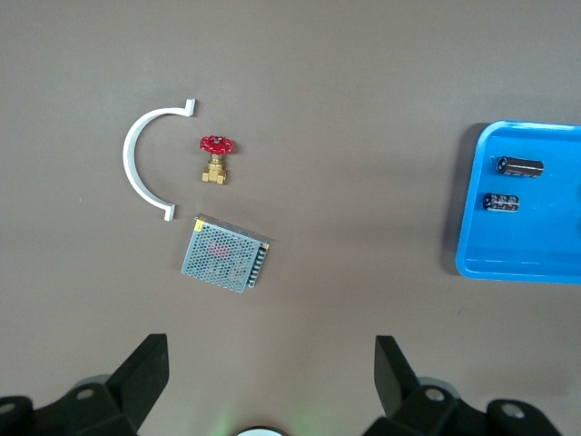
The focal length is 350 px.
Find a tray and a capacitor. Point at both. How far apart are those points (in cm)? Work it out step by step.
Tray: at (529, 244), depth ≈ 62.0 cm
Capacitor: at (507, 165), depth ≈ 55.8 cm
Gap across the image ≈ 15.2 cm
Depth gap = 62.0 − 55.8 = 6.2 cm
Total distance = √(gap across the image² + depth gap²) = √(15.2² + 6.2²) = 16.4 cm
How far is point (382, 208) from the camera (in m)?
0.602
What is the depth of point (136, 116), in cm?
56.0
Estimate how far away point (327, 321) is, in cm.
65.4
